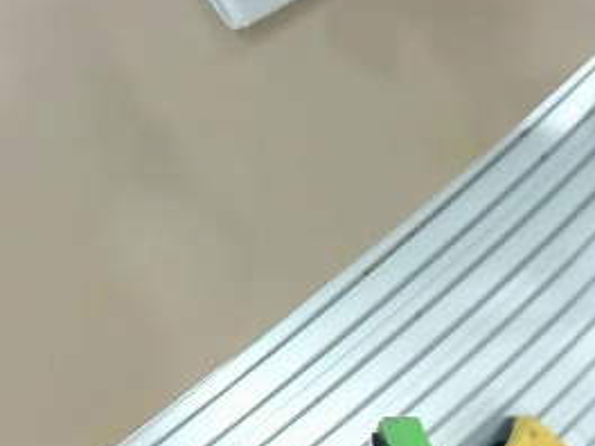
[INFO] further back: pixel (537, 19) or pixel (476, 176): pixel (476, 176)
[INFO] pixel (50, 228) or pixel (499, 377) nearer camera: pixel (50, 228)
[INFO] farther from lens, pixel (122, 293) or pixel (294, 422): pixel (294, 422)
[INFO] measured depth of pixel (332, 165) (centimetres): 60.6
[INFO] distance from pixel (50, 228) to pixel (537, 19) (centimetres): 42.0
